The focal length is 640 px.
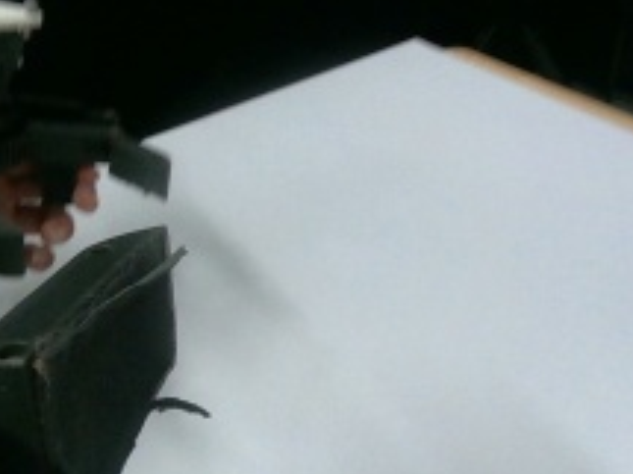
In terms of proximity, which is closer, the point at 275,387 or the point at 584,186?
the point at 275,387

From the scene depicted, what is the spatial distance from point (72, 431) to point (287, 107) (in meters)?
0.575

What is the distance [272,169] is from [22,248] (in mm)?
294

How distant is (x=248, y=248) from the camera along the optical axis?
0.459 meters

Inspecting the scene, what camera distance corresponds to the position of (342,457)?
0.316m

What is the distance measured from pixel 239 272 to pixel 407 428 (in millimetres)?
170

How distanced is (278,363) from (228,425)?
4.6 cm

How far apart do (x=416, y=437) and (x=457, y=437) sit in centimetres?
2.0

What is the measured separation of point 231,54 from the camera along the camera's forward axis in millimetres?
1345

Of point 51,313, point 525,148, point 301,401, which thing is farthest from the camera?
point 525,148

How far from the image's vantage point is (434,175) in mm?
499

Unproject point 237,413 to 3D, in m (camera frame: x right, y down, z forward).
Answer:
(-0.042, 0.095, 0.347)

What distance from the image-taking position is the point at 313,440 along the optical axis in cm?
32.7

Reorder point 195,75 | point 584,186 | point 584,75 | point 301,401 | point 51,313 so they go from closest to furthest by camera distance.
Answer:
point 51,313 < point 301,401 < point 584,186 < point 195,75 < point 584,75

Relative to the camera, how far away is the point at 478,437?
12.29 inches

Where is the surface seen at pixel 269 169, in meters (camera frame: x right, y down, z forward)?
(-0.038, -0.057, 0.541)

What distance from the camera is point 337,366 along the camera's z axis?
14.28 inches

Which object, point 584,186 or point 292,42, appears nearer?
point 584,186

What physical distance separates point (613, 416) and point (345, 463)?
13.5 centimetres

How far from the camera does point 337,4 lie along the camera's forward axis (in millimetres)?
1432

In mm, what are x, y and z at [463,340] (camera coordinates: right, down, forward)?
(85, 59, 362)

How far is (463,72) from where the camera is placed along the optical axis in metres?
0.635

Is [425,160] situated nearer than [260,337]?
No
